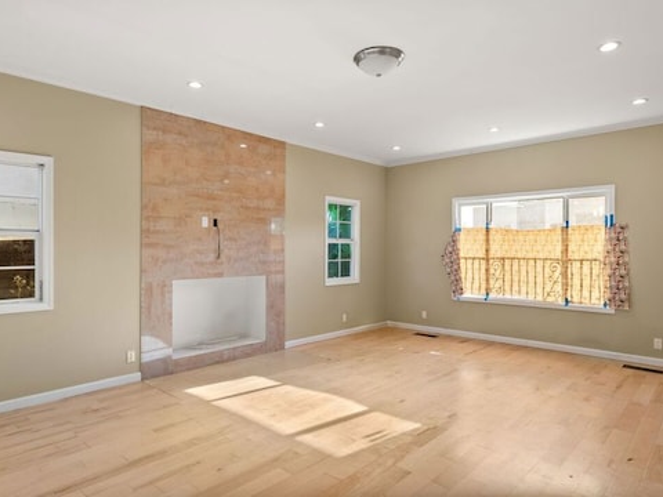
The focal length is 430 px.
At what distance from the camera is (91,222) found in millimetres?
4129

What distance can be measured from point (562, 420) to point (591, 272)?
2840mm

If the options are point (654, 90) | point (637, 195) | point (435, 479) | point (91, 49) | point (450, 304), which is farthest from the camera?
point (450, 304)

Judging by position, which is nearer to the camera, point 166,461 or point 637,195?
point 166,461

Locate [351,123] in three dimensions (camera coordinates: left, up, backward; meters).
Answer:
(-0.24, 1.55, -5.37)

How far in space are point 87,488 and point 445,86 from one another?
4172 millimetres

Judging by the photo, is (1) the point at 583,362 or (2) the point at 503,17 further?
(1) the point at 583,362

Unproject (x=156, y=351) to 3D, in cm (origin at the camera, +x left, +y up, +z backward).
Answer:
(190, -111, -464)

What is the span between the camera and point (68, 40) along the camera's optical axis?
316 centimetres

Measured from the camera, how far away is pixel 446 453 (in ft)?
9.80

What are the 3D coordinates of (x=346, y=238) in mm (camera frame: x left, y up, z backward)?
(-235, 174, -7203)

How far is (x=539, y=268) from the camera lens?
6236 mm

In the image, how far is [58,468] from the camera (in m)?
2.70

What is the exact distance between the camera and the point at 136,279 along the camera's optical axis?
4479mm

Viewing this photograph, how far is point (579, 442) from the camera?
319cm

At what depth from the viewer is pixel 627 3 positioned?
2.73m

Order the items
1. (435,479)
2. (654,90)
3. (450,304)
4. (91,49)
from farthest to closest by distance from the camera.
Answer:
(450,304) → (654,90) → (91,49) → (435,479)

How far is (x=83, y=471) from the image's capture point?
2.68 m

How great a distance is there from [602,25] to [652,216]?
3.24 metres

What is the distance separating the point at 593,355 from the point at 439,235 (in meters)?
2.69

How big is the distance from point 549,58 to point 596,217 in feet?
9.87

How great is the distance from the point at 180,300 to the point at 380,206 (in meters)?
3.84

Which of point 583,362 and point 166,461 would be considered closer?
point 166,461
